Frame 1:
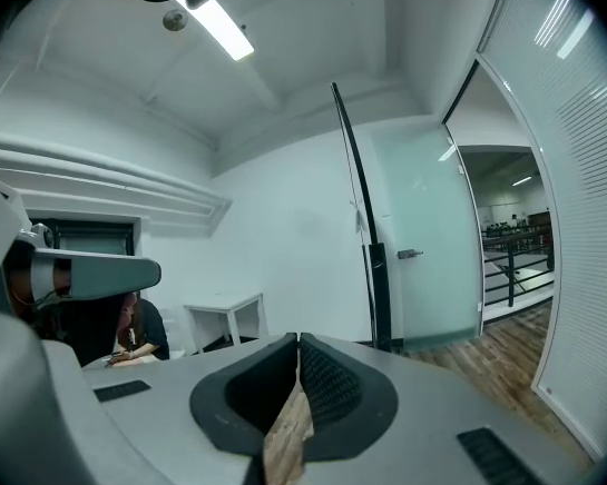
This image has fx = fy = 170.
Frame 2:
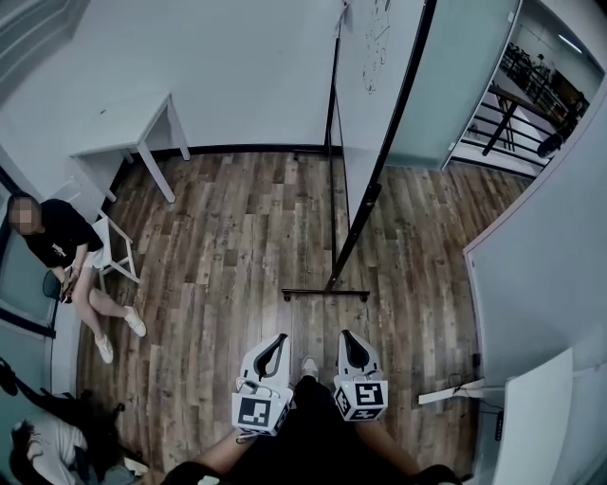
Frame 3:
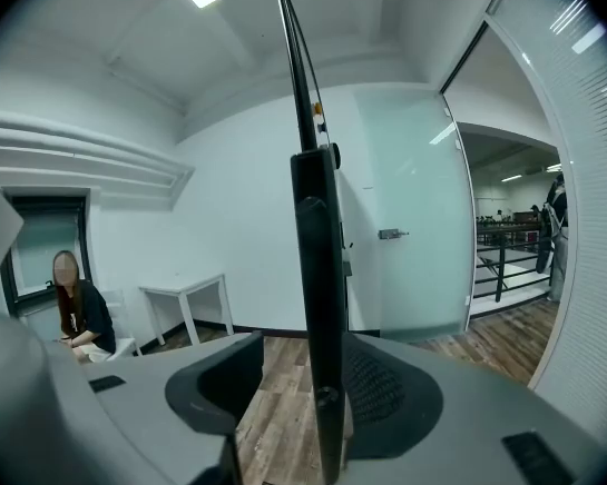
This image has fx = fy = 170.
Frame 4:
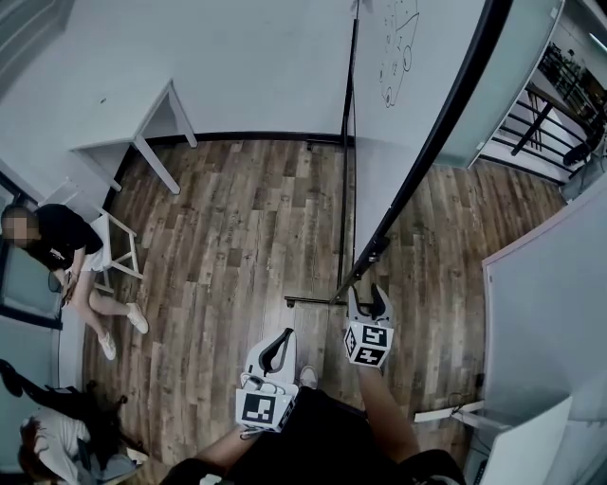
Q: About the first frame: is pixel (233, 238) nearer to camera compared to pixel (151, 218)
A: no
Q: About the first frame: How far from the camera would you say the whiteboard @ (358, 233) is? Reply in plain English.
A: The range from the camera to the whiteboard @ (358, 233) is 170 centimetres.
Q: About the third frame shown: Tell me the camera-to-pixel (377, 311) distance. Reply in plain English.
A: From where the picture was taken, pixel (377, 311) is about 142 centimetres away.
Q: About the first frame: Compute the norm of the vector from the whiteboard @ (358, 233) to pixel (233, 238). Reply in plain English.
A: The distance from the whiteboard @ (358, 233) to pixel (233, 238) is 162 centimetres.
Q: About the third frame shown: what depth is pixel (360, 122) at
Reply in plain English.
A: Along the camera's viewing axis, pixel (360, 122) is 131 centimetres out.
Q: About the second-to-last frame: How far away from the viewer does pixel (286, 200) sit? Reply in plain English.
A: The distance from the camera to pixel (286, 200) is 153 centimetres.
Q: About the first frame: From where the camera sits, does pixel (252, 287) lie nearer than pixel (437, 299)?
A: no
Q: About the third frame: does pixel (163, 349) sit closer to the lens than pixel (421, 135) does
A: no
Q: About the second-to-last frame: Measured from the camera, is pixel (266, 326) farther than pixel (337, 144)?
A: yes
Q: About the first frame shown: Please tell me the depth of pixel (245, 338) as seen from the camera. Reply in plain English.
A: The distance from the camera to pixel (245, 338) is 214 centimetres.
